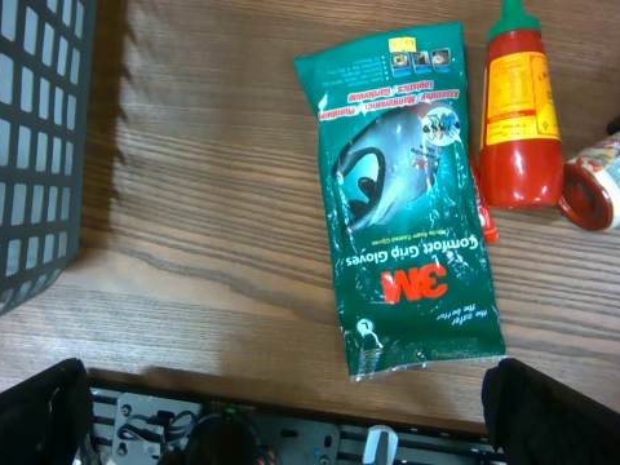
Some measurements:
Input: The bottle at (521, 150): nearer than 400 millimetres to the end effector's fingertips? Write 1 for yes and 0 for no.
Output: 1
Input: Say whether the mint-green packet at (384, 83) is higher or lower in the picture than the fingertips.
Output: The mint-green packet at (384, 83) is higher in the picture.
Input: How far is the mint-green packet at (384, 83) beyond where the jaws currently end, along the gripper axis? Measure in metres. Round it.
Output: To be level with the mint-green packet at (384, 83), the gripper must still advance 0.29 metres.
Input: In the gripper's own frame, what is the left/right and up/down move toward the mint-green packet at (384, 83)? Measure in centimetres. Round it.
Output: The in-plane displacement from the gripper axis to the mint-green packet at (384, 83) amounts to 7 centimetres to the right and 3 centimetres up.
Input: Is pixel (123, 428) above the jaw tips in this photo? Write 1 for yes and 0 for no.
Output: 0.
